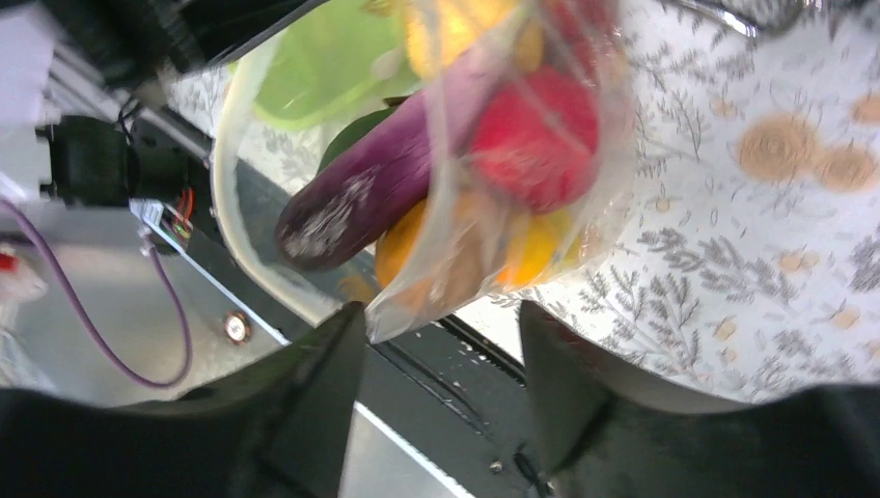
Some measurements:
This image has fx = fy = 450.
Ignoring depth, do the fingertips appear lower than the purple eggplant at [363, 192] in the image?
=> Yes.
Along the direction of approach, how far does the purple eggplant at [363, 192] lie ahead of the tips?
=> Around 4 cm.
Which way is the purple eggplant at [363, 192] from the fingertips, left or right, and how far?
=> 3 cm to the left.
